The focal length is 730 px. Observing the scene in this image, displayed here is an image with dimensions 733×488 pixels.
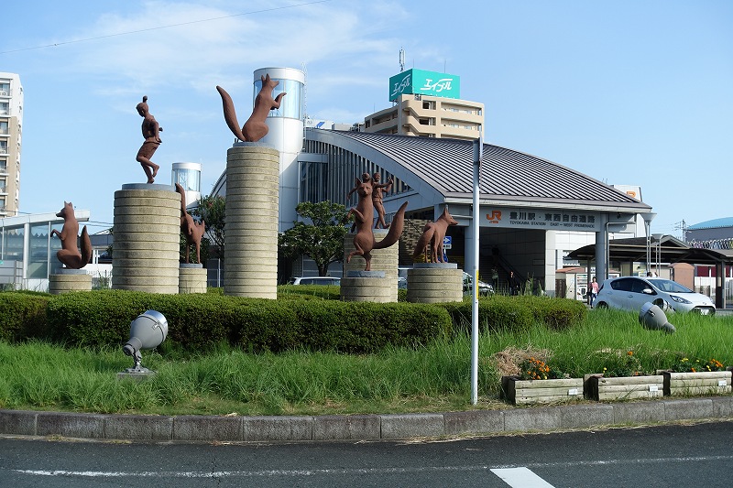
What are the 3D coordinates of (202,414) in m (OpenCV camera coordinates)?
(-1.54, 1.60, 6.84)

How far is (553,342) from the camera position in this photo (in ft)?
30.4

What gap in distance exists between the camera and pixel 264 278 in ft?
45.6

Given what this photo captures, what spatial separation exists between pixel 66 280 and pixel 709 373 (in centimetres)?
1387

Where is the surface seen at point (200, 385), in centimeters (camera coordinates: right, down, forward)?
(-174, 149, 761)

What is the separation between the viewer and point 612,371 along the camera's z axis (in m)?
8.20

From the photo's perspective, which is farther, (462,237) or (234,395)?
(462,237)

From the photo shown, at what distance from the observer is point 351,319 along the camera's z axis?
1021 centimetres

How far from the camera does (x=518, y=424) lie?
710 cm

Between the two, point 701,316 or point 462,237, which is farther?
point 462,237

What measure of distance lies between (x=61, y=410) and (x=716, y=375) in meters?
7.03

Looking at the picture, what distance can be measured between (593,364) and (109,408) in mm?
5246

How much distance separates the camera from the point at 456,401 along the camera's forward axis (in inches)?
295

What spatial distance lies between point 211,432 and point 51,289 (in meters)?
12.2

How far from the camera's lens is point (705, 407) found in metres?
7.82

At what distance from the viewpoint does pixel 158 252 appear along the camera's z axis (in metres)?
13.6

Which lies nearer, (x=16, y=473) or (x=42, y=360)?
(x=16, y=473)

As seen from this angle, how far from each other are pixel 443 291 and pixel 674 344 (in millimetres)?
5180

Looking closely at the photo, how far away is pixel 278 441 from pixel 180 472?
130 cm

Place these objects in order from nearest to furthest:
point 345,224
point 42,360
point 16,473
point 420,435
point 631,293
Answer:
point 16,473 < point 420,435 < point 42,360 < point 631,293 < point 345,224

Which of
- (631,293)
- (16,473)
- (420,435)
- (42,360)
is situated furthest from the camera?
(631,293)

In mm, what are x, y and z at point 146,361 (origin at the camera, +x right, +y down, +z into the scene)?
(-2763, 1471, 9125)

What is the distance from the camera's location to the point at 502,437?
6.84 m
